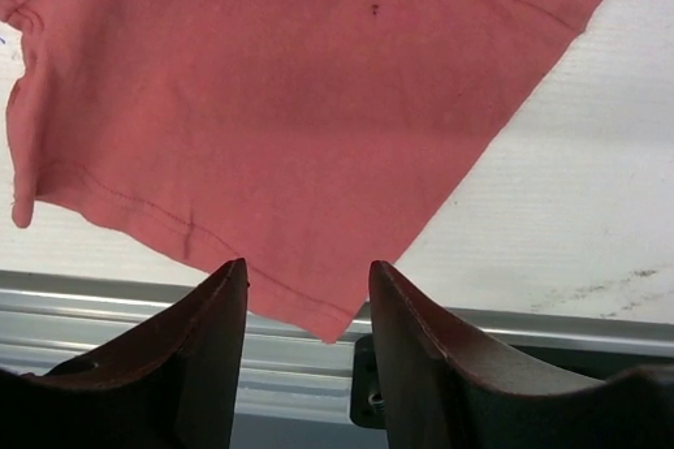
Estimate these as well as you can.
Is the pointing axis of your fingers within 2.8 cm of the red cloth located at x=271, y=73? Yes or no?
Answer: yes
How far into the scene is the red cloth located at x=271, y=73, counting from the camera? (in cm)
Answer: 19.7 cm
